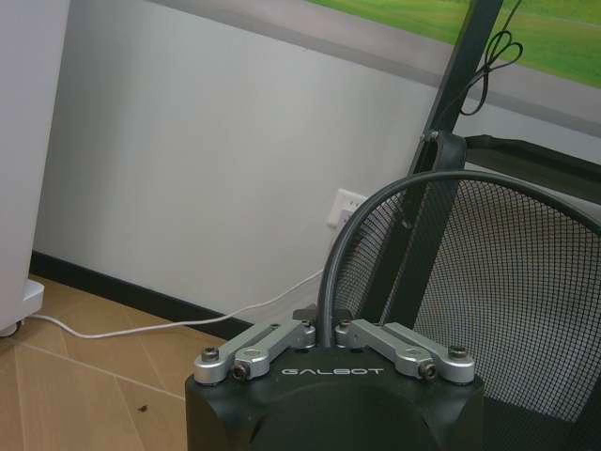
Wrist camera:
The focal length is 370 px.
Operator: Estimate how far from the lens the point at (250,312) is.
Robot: 88.5 cm, roughly.
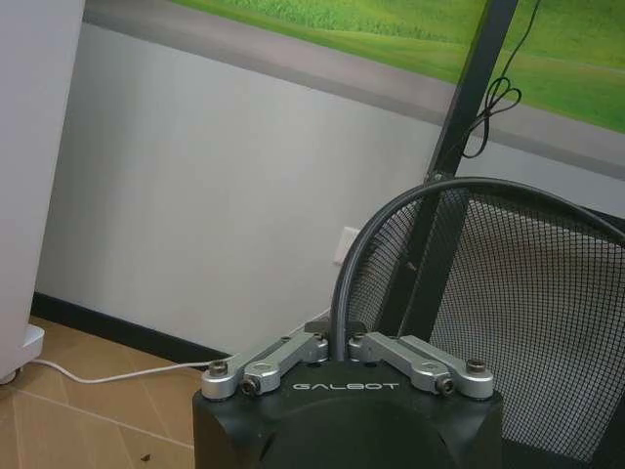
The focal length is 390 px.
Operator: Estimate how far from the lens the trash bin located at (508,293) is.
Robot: 83.1 cm, roughly.
